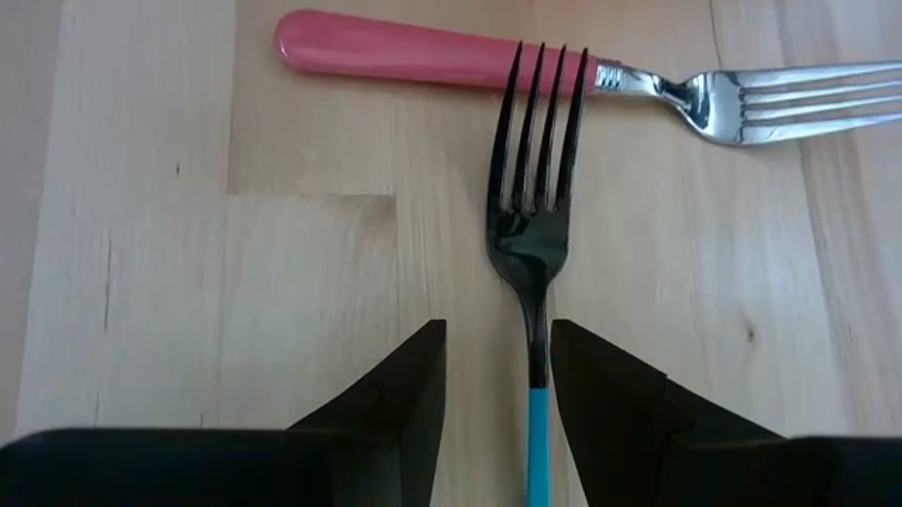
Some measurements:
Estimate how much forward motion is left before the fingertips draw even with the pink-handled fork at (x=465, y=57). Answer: 0.053 metres
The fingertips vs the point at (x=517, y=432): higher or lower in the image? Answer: higher
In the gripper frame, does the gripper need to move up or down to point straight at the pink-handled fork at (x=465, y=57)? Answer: up
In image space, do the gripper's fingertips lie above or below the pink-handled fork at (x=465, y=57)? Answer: below
